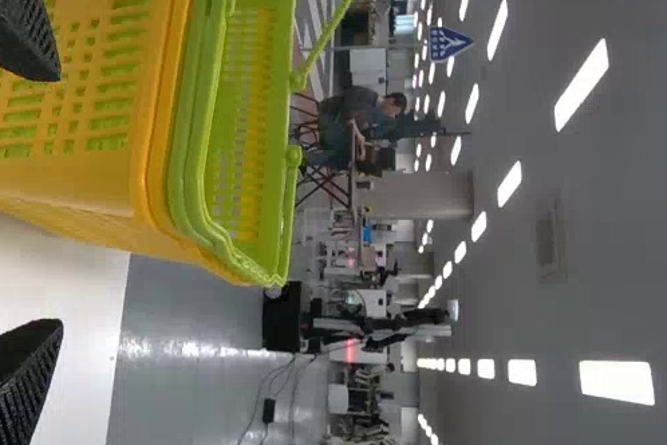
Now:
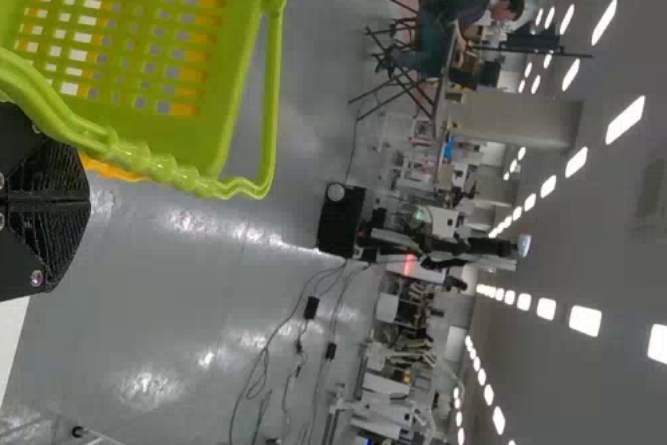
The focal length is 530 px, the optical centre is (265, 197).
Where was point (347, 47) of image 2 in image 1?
hidden
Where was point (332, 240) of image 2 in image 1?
[277, 338]
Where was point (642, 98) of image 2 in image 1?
[518, 163]
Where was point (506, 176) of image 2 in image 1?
[421, 249]
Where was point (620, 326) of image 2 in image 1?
[553, 370]
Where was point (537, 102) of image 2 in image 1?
[435, 178]
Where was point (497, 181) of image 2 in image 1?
[414, 255]
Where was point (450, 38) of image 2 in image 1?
[351, 135]
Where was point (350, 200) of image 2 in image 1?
[287, 295]
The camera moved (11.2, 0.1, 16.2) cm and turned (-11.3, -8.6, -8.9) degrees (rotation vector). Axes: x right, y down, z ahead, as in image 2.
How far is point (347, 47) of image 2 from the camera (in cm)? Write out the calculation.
In image 1: hidden, so can't triangulate
Depth ≈ 409.9 cm
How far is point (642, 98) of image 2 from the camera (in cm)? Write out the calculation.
In image 1: (518, 163)
Lens distortion: small
Corrected for the turn = (518, 163) rotated by (11.3, 8.6, 8.9) degrees = (644, 99)
Shift in x = 644 - 642 = 2 px, too small to triangulate
Depth ≈ 561.5 cm
